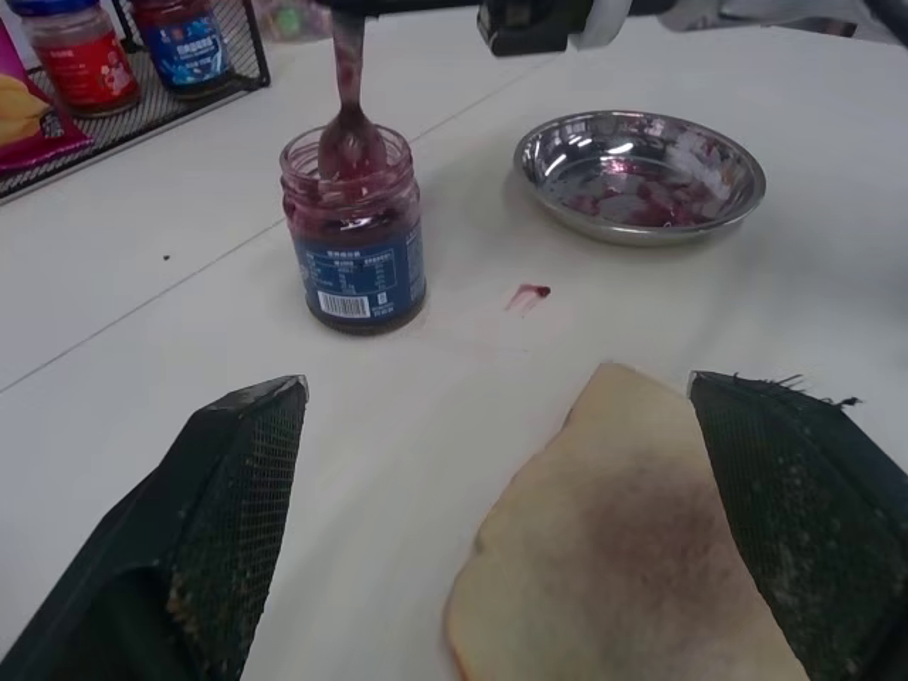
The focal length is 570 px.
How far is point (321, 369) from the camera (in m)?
0.25
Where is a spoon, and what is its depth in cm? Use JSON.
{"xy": [344, 115], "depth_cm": 21.8}
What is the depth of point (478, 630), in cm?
16.8
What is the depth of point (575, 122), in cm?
36.6
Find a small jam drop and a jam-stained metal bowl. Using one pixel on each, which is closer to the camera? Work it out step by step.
Small jam drop: at (542, 292), depth ≈ 28.7 cm
Jam-stained metal bowl: at (639, 170), depth ≈ 35.9 cm
Compare the depths: 28.7 < 35.9
Closer to the camera: small jam drop
